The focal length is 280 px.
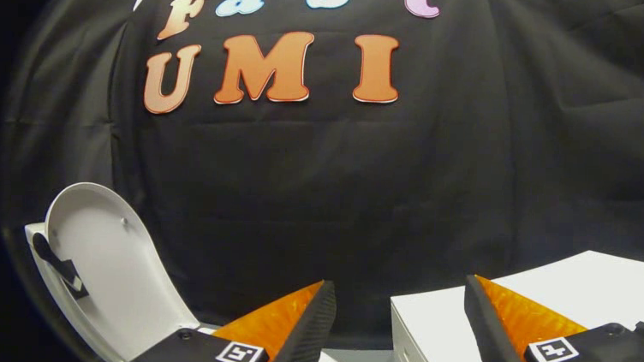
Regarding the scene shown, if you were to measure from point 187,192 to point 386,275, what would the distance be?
99.0 centimetres

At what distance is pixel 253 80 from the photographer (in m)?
1.093

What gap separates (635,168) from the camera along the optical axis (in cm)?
41.4

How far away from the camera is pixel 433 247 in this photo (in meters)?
1.075

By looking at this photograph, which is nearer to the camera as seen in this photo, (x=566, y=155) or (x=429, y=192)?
(x=566, y=155)

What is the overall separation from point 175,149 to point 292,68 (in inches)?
27.29

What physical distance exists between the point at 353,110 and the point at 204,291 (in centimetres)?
127.2

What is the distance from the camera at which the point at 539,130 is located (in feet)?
2.734

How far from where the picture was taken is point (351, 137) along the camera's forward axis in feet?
3.514

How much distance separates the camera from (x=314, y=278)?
1.153 m

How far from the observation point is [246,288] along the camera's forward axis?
120.5cm

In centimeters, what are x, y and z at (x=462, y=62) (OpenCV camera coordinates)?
(58.4, -60.8, 99.1)

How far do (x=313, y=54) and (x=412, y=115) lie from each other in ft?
1.707

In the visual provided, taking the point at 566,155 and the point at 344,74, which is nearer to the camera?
the point at 566,155

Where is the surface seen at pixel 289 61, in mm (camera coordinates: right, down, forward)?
(-172, -570, 1071)

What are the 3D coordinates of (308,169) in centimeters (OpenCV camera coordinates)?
(-5.4, -5.0, 110.1)

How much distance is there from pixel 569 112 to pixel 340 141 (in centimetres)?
91.5

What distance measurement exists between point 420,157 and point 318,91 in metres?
0.520

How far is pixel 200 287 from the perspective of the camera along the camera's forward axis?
4.116ft

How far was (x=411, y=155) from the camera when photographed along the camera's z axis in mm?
1050

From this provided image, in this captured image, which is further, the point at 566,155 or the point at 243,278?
the point at 243,278
